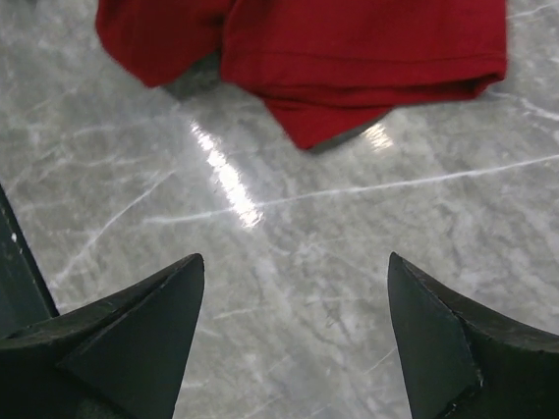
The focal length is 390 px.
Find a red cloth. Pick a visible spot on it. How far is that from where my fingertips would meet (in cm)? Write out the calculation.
Where the fingertips would meet: at (293, 264), depth: about 14.9 cm
Red cloth: at (331, 56), depth: about 25.1 cm
Ahead = object depth - fingertip depth = 25.1 - 14.9 = 10.2 cm
Right of the fingertips: about 2.1 cm
Down from the fingertips: about -12.3 cm
Distance = sqrt(ahead^2 + right^2 + down^2) = sqrt(10.2^2 + 2.1^2 + (-12.3)^2) = 16.1 cm
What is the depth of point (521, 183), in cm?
24.9
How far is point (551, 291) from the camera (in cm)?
24.4
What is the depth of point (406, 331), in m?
0.121
